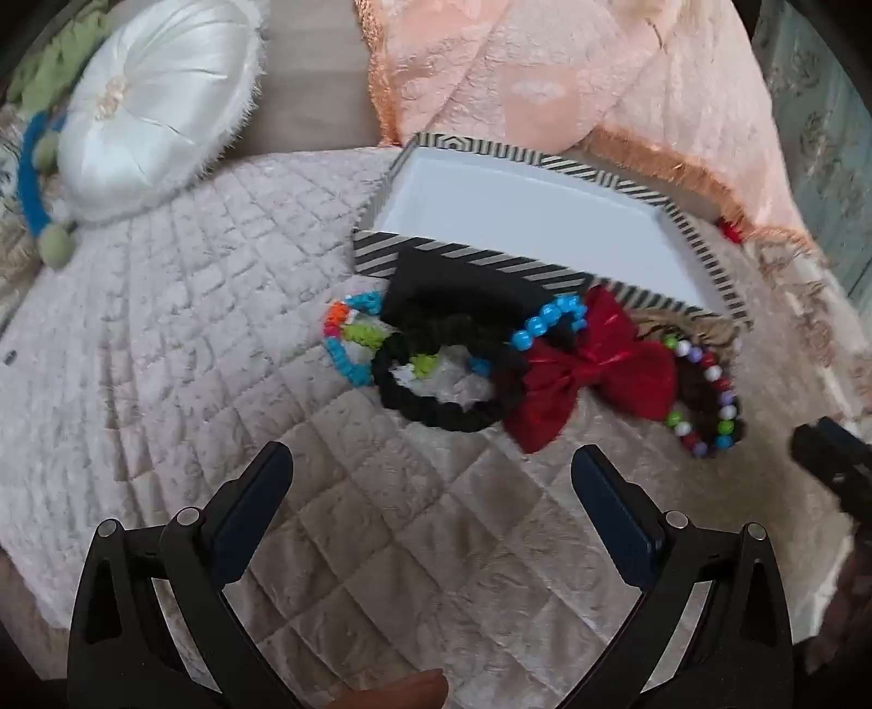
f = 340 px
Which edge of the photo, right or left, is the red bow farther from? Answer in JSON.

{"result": "left"}

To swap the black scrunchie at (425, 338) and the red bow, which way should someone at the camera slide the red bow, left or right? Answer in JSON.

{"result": "left"}

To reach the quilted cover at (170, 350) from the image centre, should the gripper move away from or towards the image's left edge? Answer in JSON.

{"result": "towards"}

